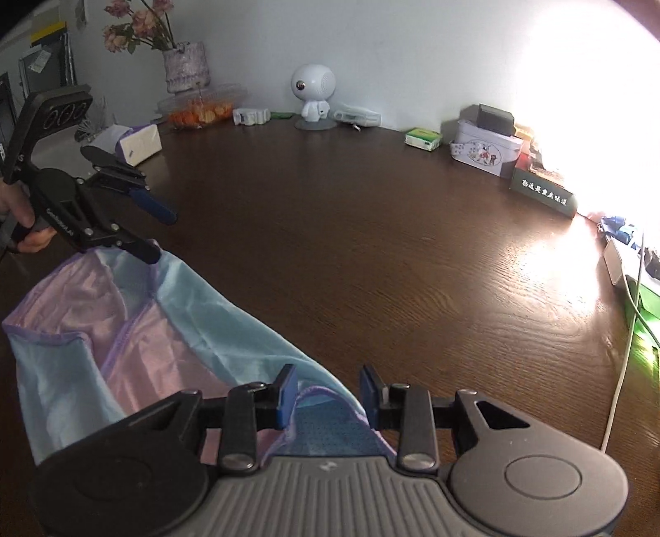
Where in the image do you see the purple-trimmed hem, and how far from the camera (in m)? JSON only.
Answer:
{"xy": [313, 393], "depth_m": 0.167}

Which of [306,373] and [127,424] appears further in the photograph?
[306,373]

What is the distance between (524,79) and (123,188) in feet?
1.865

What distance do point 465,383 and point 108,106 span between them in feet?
8.028

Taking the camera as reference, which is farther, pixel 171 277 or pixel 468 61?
pixel 468 61

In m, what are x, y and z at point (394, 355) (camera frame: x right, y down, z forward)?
(0.043, 0.037, 0.197)

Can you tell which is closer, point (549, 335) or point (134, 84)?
point (549, 335)

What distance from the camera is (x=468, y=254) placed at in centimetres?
26.4

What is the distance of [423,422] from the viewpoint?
0.072 m

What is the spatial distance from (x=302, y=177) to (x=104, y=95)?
2211 mm

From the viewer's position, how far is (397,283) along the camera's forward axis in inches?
9.51

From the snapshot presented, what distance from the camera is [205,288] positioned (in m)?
0.234

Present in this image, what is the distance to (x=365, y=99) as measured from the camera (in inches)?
20.61

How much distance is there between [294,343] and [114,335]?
0.500ft

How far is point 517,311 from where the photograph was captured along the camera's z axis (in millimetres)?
216

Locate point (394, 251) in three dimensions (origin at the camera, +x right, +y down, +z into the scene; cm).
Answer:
(5.9, -4.3, 26.7)

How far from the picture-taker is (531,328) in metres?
0.204

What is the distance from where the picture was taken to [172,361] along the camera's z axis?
19.6 centimetres
